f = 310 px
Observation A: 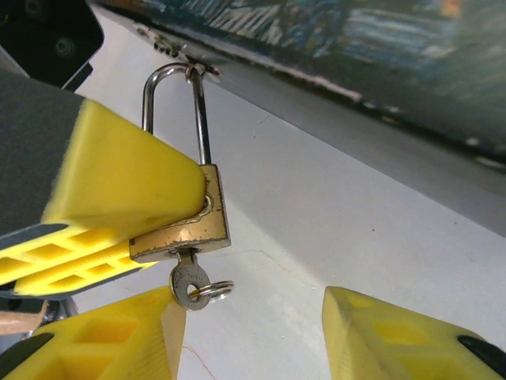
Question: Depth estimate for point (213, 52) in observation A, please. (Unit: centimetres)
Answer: ~7.7cm

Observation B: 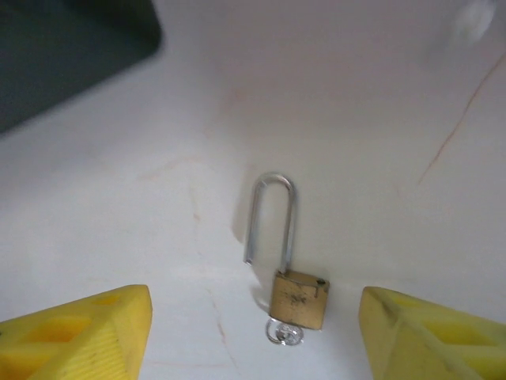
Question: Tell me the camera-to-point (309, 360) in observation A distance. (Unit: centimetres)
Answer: ~12.6cm

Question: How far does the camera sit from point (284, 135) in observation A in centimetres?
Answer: ~16.1cm

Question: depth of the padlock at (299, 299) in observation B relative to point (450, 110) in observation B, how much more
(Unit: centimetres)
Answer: ~2.2cm

